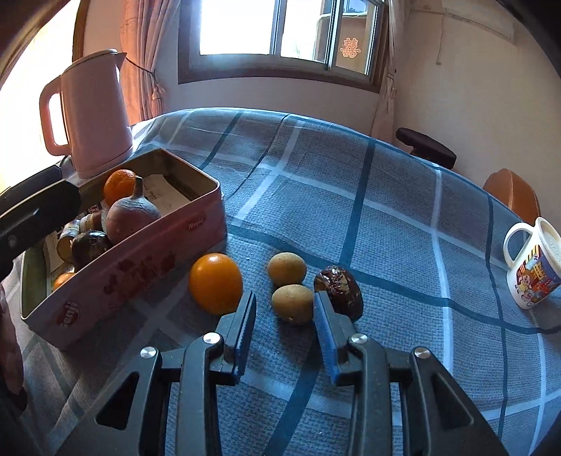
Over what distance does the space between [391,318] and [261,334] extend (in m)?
0.095

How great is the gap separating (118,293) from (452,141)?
246.6cm

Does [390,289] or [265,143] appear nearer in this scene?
[390,289]

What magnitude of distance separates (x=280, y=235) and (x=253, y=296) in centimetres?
8.4

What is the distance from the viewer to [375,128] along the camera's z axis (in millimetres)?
1856

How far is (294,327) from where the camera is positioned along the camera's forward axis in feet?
0.436

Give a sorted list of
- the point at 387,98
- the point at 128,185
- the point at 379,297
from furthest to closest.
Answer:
the point at 387,98 > the point at 128,185 > the point at 379,297

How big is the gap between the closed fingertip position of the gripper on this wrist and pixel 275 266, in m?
0.027

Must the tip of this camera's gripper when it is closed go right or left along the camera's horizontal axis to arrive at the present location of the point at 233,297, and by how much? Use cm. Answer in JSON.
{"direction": "left", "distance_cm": 3.1}

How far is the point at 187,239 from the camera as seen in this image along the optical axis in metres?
0.150

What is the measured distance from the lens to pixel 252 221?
0.649 feet

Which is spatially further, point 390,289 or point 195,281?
point 390,289

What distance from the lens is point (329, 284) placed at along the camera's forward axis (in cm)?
12.1

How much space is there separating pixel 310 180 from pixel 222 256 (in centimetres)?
15.8

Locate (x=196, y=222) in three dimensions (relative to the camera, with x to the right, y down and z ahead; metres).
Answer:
(-0.064, -0.014, 0.150)

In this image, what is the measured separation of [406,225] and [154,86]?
1.046 metres

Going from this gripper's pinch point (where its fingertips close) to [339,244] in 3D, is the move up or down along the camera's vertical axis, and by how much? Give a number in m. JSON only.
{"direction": "up", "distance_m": 0.034}

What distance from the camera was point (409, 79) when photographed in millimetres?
1457

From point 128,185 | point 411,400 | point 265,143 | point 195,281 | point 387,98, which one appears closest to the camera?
point 411,400

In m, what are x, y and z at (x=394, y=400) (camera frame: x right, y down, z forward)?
(0.070, 0.099, 0.093)

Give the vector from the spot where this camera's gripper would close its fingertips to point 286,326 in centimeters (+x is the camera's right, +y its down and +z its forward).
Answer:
(0.1, 1.8, 0.3)

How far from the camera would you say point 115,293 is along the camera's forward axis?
0.376ft

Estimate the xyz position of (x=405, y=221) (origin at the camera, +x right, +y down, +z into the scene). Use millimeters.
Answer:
(142, -23, 220)

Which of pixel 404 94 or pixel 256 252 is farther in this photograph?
pixel 404 94

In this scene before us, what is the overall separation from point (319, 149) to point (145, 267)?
239 millimetres

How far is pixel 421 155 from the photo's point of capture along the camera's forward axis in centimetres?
143.0

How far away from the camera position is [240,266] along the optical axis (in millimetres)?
164
